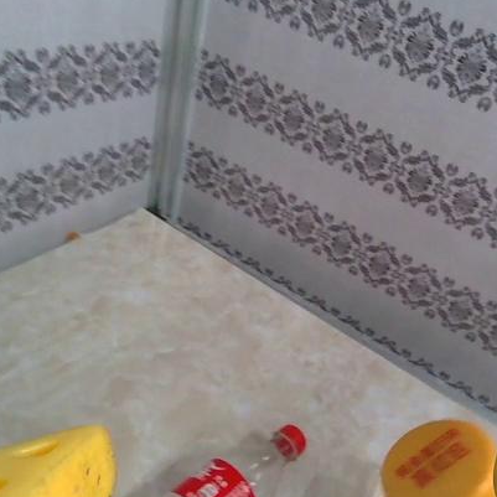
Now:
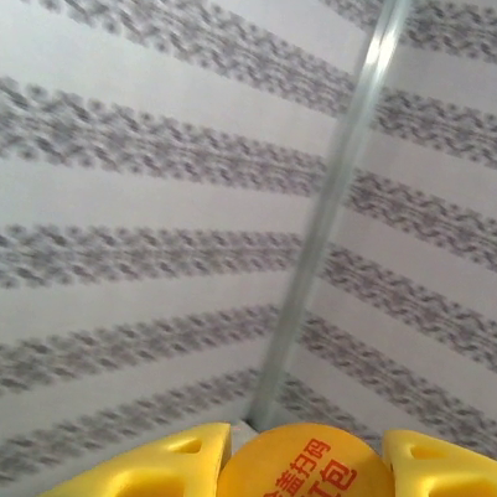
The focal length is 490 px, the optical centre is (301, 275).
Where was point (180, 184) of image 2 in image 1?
out of view
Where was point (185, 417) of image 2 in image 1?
[58, 209]
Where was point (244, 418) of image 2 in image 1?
[148, 206]
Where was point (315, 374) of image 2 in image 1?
[225, 138]
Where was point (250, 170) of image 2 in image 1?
out of view
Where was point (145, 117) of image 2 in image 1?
out of view
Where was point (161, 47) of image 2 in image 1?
out of view
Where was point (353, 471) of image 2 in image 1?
on the gripper
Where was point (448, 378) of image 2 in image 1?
[394, 117]
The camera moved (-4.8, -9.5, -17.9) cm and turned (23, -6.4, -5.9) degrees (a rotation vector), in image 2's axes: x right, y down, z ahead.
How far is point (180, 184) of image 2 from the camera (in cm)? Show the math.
Same point in image 1: out of view, so can't triangulate
Depth by eye ≈ 60.8 cm
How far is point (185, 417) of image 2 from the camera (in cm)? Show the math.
Same point in image 1: (58, 209)
Lens distortion: small
Without the rotation = (58, 209) rotated by (-23, 6.4, 5.9) degrees = (117, 386)
Parallax in x = 117 − 185 = -68 px
Pixels from centre = 117 − 301 = -184 px
Depth = (focal length × move right − pixels from centre × move ahead) / parallax = (490 × (-4.8) − (-184) × (-17.9)) / (-68) = (-2352 − 3293.6) / (-68) = -5645.6 / (-68) = 83.0 cm
